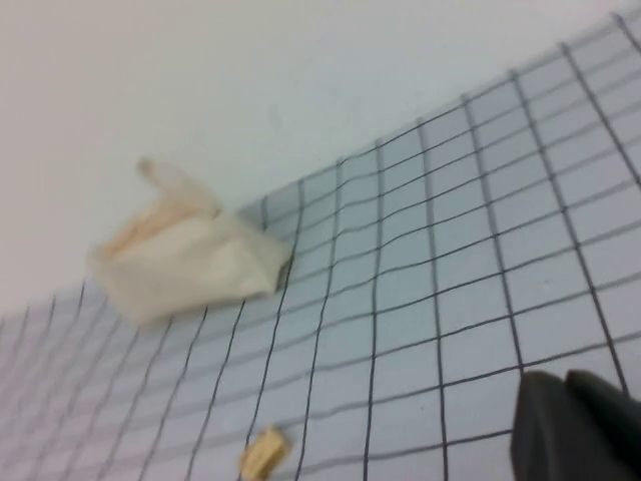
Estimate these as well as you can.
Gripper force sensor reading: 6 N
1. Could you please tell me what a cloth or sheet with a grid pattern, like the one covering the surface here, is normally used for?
It is normally used to cover and protect a surface such as a table or bed.
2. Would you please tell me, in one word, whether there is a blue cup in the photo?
No
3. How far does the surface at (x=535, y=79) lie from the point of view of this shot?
58.2 cm.
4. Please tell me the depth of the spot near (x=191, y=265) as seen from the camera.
53.7 cm.
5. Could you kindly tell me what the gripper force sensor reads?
The gripper force sensor reads 6 N.
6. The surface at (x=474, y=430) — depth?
35.3 cm.
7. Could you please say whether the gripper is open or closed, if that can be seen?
It appears closed.
